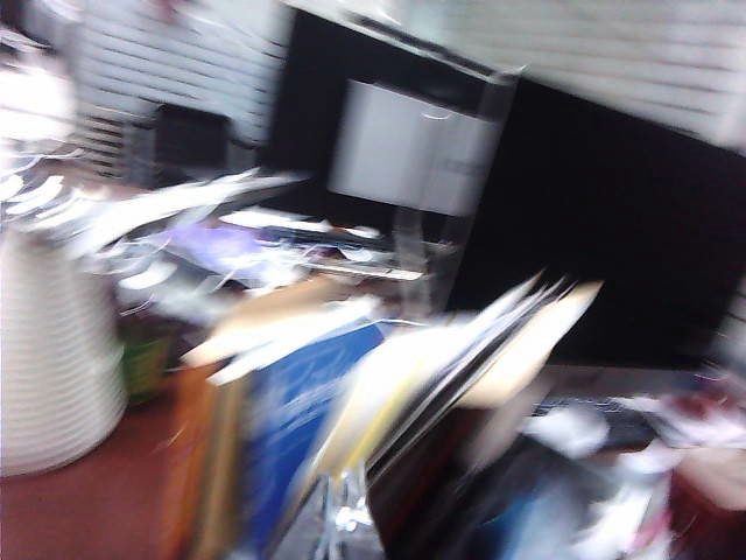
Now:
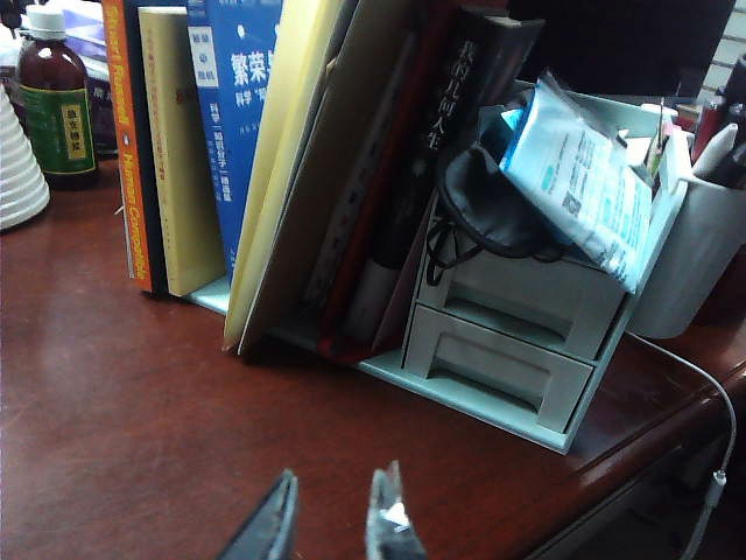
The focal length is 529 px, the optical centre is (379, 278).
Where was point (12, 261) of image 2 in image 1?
[65, 506]
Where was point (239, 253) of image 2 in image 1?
out of view
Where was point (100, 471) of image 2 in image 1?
out of view
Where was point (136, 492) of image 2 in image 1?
out of view
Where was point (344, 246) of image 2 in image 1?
out of view
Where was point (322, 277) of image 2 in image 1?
out of view
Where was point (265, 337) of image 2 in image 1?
out of view
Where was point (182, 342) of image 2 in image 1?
out of view
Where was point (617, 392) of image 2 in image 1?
out of view
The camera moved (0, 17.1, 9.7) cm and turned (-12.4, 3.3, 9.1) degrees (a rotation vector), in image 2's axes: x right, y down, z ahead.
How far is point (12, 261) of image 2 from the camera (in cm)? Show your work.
Same point in image 1: (65, 506)
Lens distortion: small
Without the rotation = (65, 506) rotated by (12.4, -3.3, -9.1) degrees = (78, 431)
Disparity in y = 431 - 261 = 170 px
Pixels from centre = 431 - 278 = 153 px
Depth = (focal length · move down - pixels from centre · move ahead) / disparity = (529 · 17.1 - 153 · 9.7) / 170 = (9045.9 - 1484.1) / 170 = 7561.8 / 170 = 44.5 cm
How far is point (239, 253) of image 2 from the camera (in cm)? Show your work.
Same point in image 1: out of view, so can't triangulate
Depth by eye ≈ 34.0 cm
